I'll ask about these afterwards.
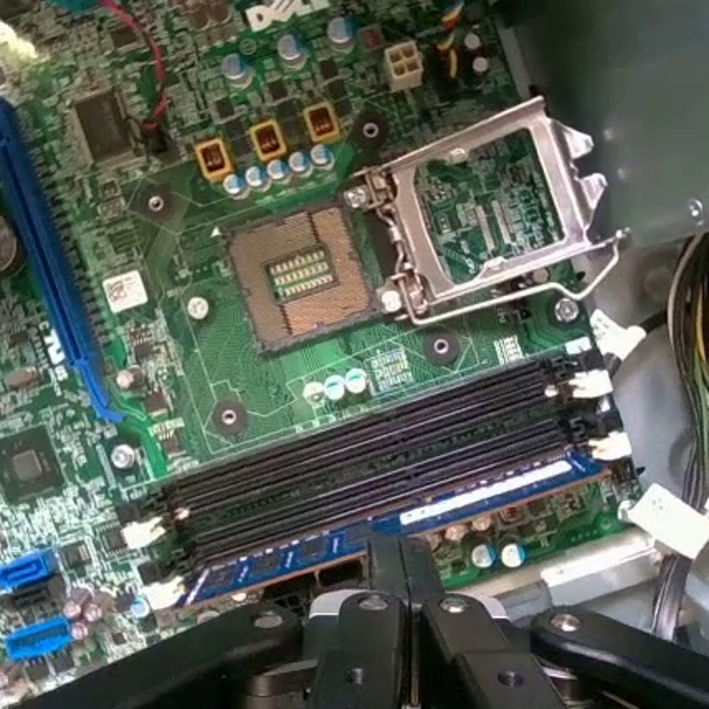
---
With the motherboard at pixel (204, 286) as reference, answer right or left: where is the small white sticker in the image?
right
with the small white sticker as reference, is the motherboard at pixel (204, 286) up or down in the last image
up
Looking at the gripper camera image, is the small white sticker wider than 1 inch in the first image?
no
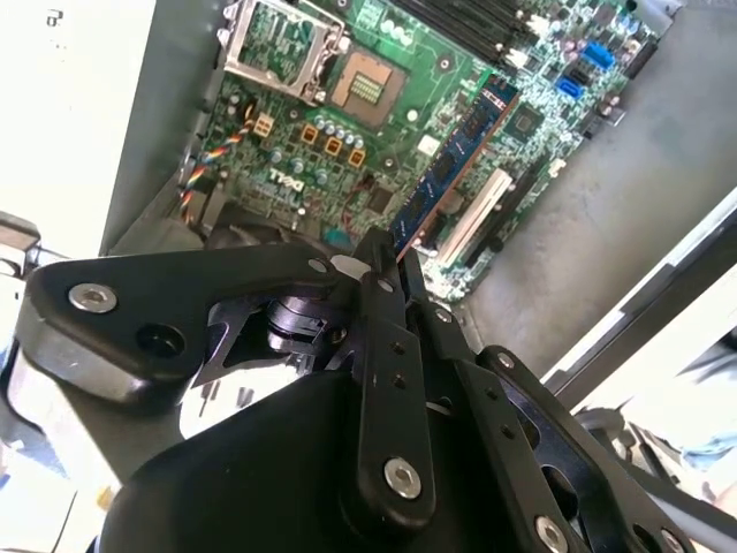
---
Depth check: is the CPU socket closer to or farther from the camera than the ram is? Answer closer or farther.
farther
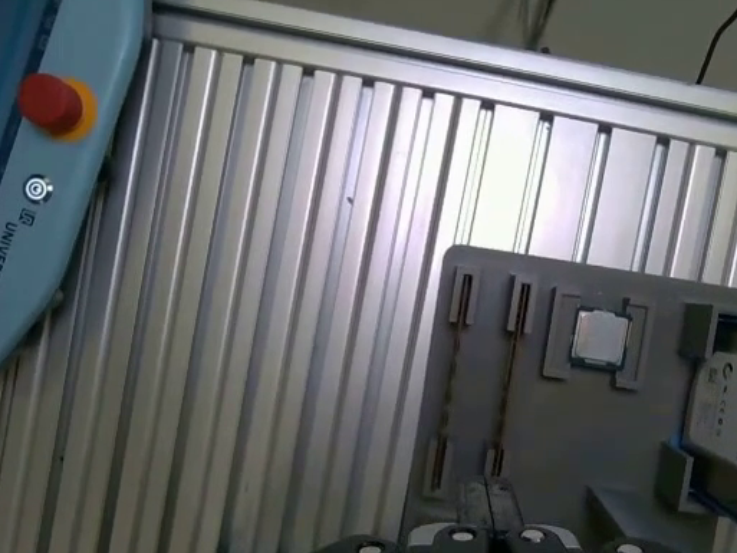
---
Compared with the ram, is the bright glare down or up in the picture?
up
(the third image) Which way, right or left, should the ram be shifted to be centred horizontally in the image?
left
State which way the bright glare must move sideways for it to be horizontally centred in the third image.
left
